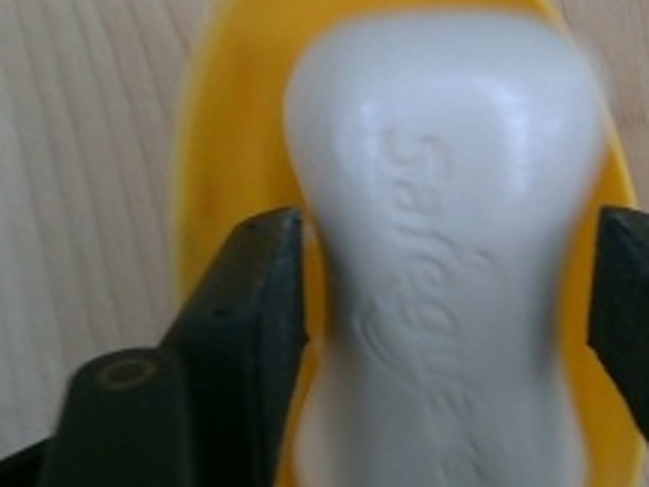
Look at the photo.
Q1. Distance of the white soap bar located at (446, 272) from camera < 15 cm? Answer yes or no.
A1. yes

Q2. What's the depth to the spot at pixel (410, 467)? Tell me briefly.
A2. Somewhere near 8.4 cm.

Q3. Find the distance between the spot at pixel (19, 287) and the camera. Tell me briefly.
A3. I'd estimate 15.9 cm.

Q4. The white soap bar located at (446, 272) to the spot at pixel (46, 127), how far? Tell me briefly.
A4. Roughly 11.7 cm in a straight line.

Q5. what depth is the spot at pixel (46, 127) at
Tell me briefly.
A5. 16.1 cm.

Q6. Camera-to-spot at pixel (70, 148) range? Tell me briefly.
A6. Maybe 16.1 cm.

